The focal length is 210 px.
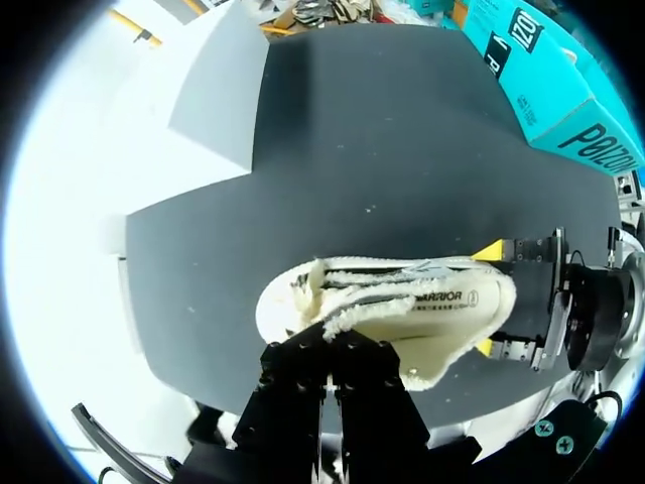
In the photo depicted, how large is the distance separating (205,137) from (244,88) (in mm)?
118

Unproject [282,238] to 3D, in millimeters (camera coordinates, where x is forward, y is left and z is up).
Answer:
(242, 52, 10)

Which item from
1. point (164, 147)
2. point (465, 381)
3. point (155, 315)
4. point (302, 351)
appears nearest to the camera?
point (302, 351)

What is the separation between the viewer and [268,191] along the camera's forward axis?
0.245 m

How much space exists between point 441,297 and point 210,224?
0.298 meters

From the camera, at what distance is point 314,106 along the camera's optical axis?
23.3 cm

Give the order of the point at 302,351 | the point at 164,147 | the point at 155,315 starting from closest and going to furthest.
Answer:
the point at 302,351 → the point at 164,147 → the point at 155,315

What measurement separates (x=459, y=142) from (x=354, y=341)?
0.816 ft

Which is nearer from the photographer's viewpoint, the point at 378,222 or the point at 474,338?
the point at 474,338

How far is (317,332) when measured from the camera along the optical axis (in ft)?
0.306

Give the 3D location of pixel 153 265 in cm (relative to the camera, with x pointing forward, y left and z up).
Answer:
(29.5, 32.2, -3.4)

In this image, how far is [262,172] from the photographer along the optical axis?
247mm

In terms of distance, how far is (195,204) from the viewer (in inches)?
10.62

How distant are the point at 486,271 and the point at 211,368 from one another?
40.1 cm

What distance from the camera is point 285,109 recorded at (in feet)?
0.789

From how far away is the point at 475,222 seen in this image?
198mm

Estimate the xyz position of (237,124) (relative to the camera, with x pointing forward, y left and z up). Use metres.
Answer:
(0.209, 0.109, 0.148)

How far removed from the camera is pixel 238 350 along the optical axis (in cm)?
25.7

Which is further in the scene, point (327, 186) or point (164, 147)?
point (327, 186)

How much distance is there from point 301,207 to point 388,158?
0.370 feet

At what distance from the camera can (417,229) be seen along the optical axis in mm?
213

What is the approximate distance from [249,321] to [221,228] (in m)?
0.128

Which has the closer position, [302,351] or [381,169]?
[302,351]
